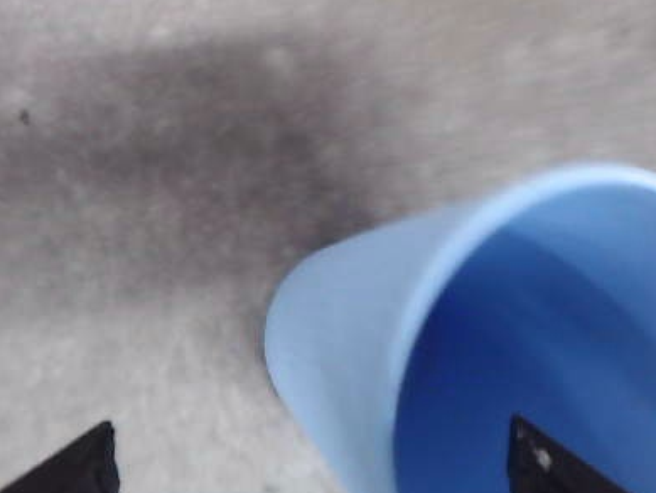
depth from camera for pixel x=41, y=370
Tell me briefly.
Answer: Judging by eye, pixel x=41, y=370 is 0.20 m from the camera.
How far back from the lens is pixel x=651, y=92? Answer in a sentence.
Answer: From the viewpoint of this photo, pixel x=651, y=92 is 0.27 m away.
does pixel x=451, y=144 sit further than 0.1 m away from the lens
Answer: Yep.
